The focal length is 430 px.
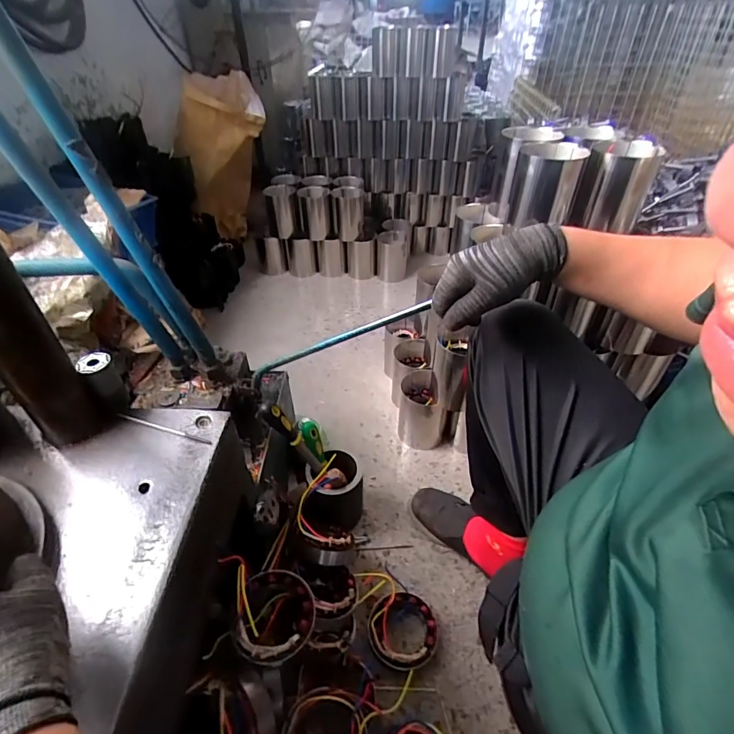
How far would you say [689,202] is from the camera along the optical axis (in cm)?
133.9

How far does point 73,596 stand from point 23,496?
0.429ft

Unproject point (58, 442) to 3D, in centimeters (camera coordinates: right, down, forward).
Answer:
(-36.8, 9.1, 50.9)

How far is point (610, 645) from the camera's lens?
0.891 ft

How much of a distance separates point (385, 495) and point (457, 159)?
131.1 cm

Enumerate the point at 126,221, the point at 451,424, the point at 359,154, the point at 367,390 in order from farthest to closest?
1. the point at 359,154
2. the point at 367,390
3. the point at 451,424
4. the point at 126,221

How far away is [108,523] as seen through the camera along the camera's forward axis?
43.9cm

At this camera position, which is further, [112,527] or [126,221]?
[126,221]

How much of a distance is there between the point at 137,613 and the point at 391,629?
0.50 metres

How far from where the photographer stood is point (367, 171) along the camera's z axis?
5.492 ft

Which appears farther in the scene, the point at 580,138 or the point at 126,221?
the point at 580,138

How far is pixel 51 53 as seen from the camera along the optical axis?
122.6 cm

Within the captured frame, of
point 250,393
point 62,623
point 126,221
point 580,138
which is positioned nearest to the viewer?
point 62,623

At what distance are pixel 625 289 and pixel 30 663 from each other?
0.58 m

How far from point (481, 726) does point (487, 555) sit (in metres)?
0.24

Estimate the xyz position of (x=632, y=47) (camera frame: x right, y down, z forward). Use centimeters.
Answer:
(113.2, -136.5, 182.2)

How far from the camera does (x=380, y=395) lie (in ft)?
3.94

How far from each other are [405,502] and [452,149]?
1.32 m

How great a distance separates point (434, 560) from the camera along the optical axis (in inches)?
33.37

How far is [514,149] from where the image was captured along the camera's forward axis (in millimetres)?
870

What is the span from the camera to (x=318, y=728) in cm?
61.7

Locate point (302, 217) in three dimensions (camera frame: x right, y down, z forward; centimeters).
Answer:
(-25.2, -58.3, 166.0)

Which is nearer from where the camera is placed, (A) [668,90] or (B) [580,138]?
(B) [580,138]
